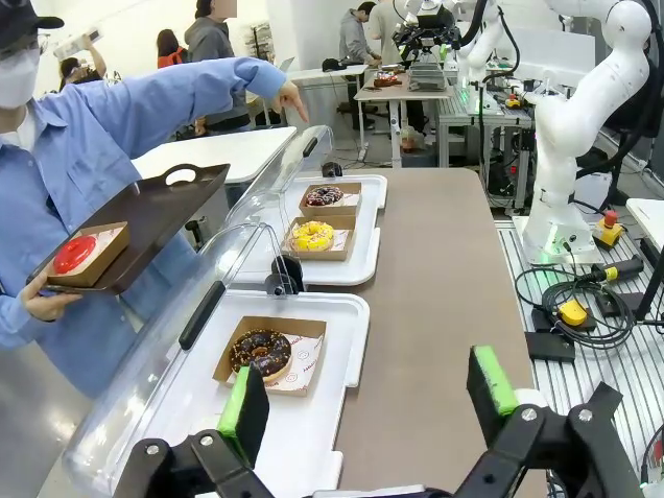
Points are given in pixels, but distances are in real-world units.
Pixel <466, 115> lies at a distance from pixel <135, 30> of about 4.06 m.
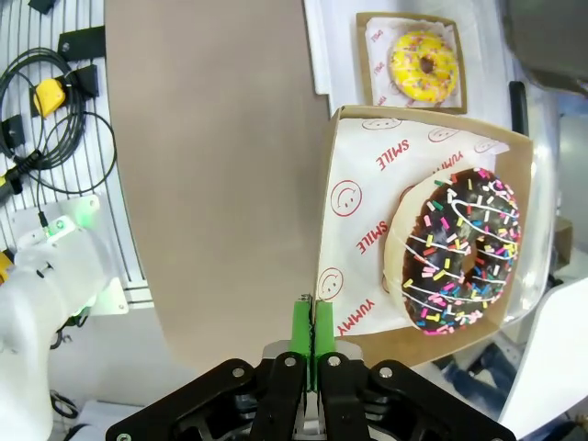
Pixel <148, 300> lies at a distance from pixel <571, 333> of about 1.04 m.
